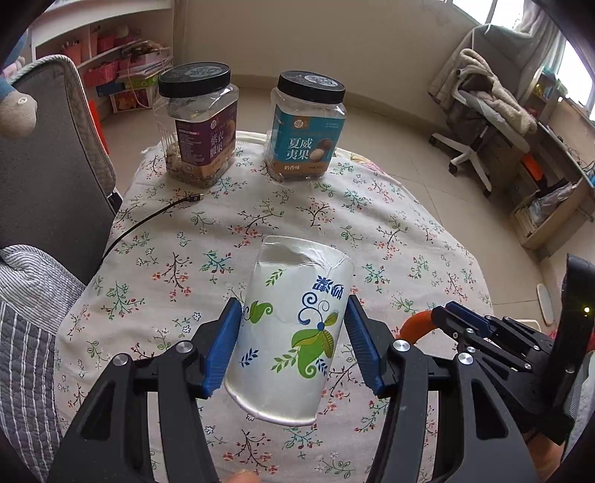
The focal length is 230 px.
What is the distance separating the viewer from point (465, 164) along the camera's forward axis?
1249mm

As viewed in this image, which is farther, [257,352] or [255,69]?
[255,69]

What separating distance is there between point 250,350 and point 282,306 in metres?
0.026

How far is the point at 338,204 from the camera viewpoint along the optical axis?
34.0 centimetres

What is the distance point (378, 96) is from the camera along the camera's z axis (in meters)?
1.219

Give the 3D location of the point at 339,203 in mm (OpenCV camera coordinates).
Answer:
(70, -65, 340)

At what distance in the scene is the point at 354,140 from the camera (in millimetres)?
1010

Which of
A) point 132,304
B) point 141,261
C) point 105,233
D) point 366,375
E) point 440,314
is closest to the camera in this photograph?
point 366,375

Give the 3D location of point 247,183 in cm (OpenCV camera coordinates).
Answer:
(-6.6, -9.2, 32.4)

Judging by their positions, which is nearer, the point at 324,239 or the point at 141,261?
the point at 141,261

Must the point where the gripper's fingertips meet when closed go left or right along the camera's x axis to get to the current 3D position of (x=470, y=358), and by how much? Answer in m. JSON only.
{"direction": "right", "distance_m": 0.067}

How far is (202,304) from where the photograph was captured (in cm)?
22.6

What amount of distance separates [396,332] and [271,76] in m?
1.519

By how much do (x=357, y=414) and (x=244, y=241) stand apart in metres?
0.240

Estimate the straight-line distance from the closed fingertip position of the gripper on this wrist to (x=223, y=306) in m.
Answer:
0.127

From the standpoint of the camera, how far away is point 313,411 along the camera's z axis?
85mm

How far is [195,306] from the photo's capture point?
8.82 inches

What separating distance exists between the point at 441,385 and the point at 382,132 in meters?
1.368

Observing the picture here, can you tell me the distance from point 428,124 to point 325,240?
5.452ft

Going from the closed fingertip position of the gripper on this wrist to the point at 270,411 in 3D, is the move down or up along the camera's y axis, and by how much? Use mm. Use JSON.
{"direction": "down", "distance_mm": 37}

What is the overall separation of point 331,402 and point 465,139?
5.904ft

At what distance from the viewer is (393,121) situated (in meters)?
1.298

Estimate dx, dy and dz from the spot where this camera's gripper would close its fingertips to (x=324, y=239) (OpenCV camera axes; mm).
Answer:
(41, -43, 168)

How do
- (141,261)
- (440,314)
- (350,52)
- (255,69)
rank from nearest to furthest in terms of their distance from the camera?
(440,314), (141,261), (350,52), (255,69)

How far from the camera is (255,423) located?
0.552ft

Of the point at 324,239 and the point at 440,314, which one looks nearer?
the point at 440,314

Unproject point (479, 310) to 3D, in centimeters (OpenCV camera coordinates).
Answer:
(31.3, 10.9, 27.9)
